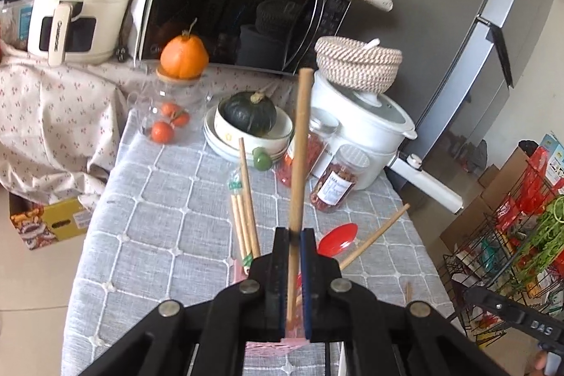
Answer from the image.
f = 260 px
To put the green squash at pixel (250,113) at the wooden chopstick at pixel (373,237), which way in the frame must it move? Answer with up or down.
down
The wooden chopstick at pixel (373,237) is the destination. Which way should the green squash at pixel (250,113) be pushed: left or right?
right
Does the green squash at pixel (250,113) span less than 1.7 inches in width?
nope
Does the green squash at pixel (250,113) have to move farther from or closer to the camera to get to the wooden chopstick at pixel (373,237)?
closer
